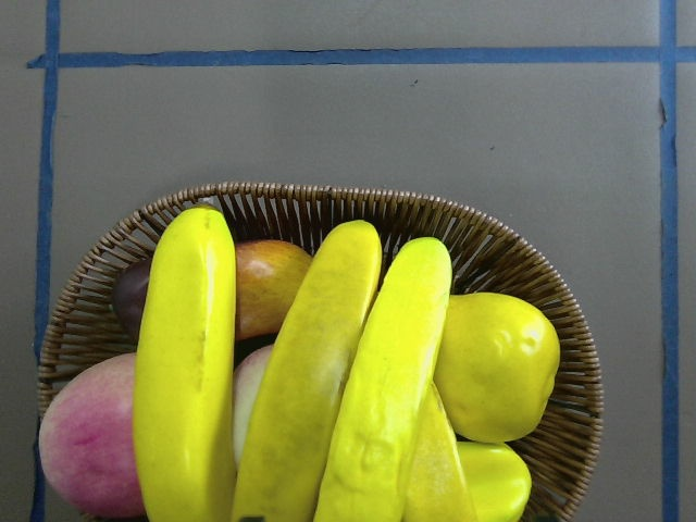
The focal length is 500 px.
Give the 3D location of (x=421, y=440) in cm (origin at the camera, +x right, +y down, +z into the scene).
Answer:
(3.1, 7.9, 21.9)

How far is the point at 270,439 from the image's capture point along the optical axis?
213mm

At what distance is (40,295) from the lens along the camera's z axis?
1.087ft

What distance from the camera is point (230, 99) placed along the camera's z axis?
1.078 feet

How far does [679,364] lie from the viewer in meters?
0.311

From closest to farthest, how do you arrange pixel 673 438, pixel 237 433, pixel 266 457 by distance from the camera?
pixel 266 457 → pixel 237 433 → pixel 673 438

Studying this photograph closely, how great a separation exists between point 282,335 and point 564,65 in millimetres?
245

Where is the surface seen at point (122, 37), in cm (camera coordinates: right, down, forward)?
(-15.1, -14.7, 33.3)

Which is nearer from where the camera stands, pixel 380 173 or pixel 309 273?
pixel 309 273

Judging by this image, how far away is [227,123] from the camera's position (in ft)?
1.077

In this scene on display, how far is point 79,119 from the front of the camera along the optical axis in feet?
1.094

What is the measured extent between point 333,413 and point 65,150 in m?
0.258

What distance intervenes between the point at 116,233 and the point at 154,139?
8.0cm

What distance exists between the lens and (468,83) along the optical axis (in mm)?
321

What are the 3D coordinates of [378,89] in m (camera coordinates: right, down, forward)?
(0.019, -0.109, 0.324)

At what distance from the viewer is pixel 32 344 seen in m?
0.331

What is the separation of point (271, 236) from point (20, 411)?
8.10 inches

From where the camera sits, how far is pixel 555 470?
28.3 centimetres

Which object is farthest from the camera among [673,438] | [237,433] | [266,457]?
[673,438]

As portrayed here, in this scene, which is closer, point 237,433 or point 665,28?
point 237,433

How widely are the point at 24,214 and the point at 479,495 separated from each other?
328 millimetres

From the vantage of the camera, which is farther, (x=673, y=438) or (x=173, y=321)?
(x=673, y=438)

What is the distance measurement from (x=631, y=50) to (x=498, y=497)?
0.915 ft
